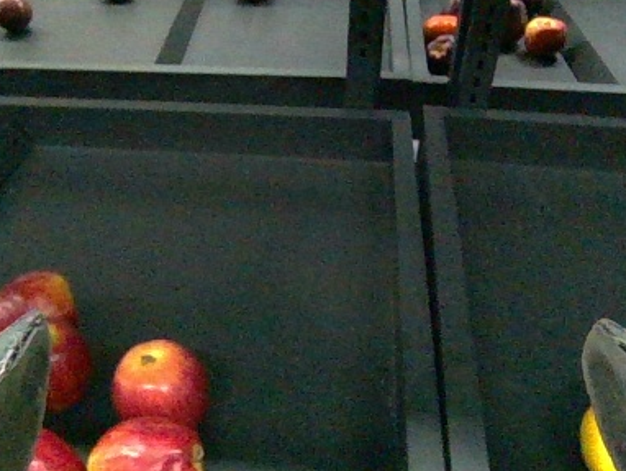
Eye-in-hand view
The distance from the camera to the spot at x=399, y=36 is 45.2 in.
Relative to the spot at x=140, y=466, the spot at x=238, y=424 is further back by 3.6 in.
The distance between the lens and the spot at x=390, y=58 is 44.3 in.
